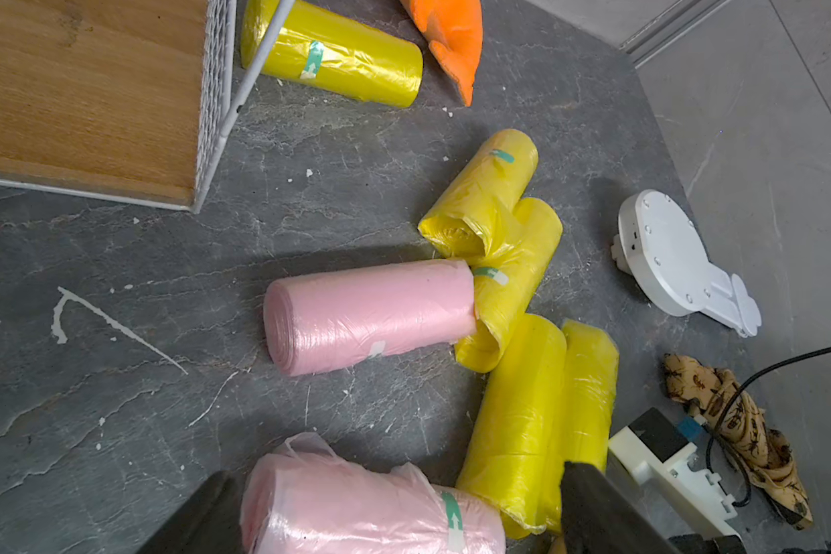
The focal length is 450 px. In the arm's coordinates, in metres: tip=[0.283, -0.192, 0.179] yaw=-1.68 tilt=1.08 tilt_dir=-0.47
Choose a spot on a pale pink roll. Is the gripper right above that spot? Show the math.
Pale pink roll: at (339, 318)
Spot straight below the gripper: (216, 504)
Error right in the picture ≈ 0.037 m
Error up in the picture ≈ 0.082 m
Picture right, in the arm's axes = (cos(yaw), sin(yaw)) = (cos(-1.68), sin(-1.68)) = (-0.109, -0.994)
Picture up, in the arm's axes = (-sin(yaw), cos(yaw)) = (0.994, -0.109)
Move = error right · picture right + error up · picture up = 0.037 · (-0.109, -0.994) + 0.082 · (0.994, -0.109) = (0.077, -0.046) m
Goal = tip + move = (0.283, -0.192) + (0.077, -0.046) = (0.360, -0.238) m
Length of the move = √(0.077² + (-0.046)²) = 0.090 m
Lined up (within 0.02 m)? 0.090 ≥ 0.02, so no
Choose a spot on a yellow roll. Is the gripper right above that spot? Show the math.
Yellow roll: at (505, 463)
Spot straight below the gripper: (216, 504)
Error right in the picture ≈ 0.153 m
Error up in the picture ≈ 0.020 m
Picture right, in the arm's axes = (cos(yaw), sin(yaw)) = (cos(-1.68), sin(-1.68)) = (-0.109, -0.994)
Picture up, in the arm's axes = (-sin(yaw), cos(yaw)) = (0.994, -0.109)
Move = error right · picture right + error up · picture up = 0.153 · (-0.109, -0.994) + 0.020 · (0.994, -0.109) = (0.003, -0.154) m
Goal = tip + move = (0.283, -0.192) + (0.003, -0.154) = (0.286, -0.346) m
Length of the move = √(0.003² + (-0.154)²) = 0.154 m
Lined up (within 0.02 m)? 0.154 ≥ 0.02, so no
